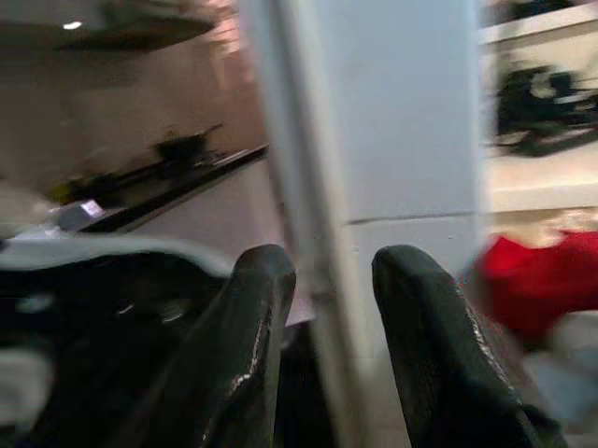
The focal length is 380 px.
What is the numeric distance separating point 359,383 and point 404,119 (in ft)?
1.050

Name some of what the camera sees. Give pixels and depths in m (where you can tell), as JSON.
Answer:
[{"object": "dark counter", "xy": [157, 181]}, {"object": "pillar", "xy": [392, 120], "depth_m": 0.328}]

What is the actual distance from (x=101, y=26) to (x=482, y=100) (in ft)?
3.549

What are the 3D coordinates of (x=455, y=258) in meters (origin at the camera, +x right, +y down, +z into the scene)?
(0.146, 0.033, 0.367)

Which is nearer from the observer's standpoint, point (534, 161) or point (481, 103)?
point (481, 103)

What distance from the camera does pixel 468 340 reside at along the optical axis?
0.197ft

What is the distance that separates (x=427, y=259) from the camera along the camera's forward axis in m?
0.086

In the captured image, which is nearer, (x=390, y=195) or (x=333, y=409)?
(x=390, y=195)

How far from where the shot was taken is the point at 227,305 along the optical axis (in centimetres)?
7.0

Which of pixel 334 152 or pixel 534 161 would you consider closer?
pixel 334 152

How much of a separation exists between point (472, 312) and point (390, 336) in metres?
0.031

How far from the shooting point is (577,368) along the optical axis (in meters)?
0.242

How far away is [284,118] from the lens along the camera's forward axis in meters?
0.339

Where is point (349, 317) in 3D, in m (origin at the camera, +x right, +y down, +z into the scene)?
(0.051, 0.104, 0.422)

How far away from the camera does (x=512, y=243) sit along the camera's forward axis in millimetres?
335

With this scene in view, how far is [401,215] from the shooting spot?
0.365m

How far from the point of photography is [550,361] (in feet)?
0.846

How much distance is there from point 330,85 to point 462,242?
18.9 centimetres
